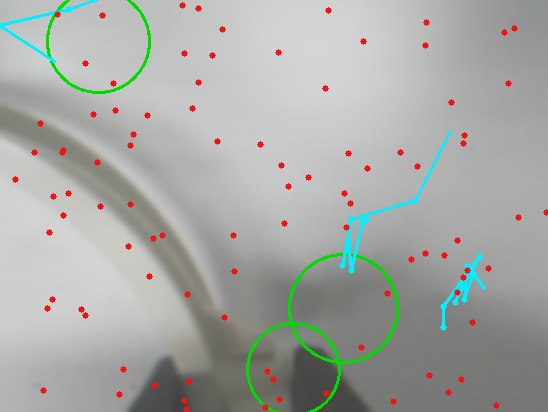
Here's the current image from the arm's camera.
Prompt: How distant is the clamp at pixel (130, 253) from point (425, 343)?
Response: 0.067 m

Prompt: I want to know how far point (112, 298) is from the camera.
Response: 0.139 m

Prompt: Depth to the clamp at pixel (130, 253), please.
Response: 0.104 m

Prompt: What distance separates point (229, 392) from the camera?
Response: 0.113 m

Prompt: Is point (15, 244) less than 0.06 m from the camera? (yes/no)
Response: No

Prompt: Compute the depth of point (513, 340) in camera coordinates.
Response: 0.139 m

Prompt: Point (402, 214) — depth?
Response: 0.134 m

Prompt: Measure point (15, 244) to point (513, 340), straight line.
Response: 0.104 m

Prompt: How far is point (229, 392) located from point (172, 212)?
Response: 0.039 m

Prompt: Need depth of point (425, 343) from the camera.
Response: 0.139 m

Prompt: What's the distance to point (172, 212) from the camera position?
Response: 0.135 m

